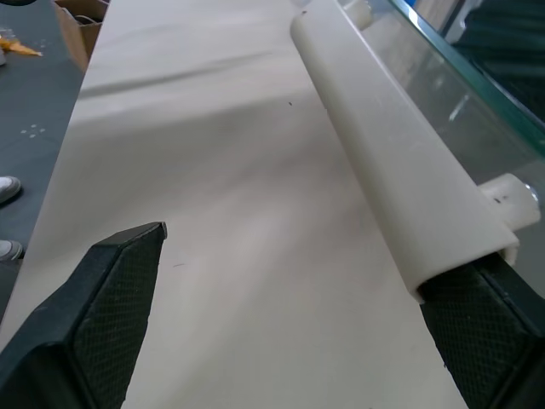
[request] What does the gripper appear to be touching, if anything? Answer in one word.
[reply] Handle
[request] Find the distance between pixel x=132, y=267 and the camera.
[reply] 7.5 cm
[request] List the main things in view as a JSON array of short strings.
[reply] ["white table surface", "white tube-shaped handle", "glass panel", "black gripper fingers", "cardboard box", "shoes", "grey floor"]
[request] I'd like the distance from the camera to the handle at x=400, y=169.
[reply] 8.4 cm
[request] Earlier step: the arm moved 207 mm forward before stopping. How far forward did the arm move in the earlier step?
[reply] 207 mm forward
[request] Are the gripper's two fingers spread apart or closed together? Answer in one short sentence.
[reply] The gripper's fingers are spread apart.
